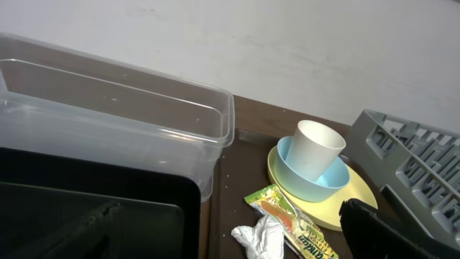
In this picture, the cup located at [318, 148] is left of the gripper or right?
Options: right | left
right
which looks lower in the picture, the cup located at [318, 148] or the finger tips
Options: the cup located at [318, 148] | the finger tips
the finger tips
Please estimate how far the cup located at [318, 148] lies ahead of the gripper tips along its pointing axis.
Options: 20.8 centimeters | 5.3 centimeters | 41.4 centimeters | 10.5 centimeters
20.8 centimeters
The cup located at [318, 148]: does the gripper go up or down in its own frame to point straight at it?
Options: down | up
down
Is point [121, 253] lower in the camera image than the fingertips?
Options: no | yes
yes
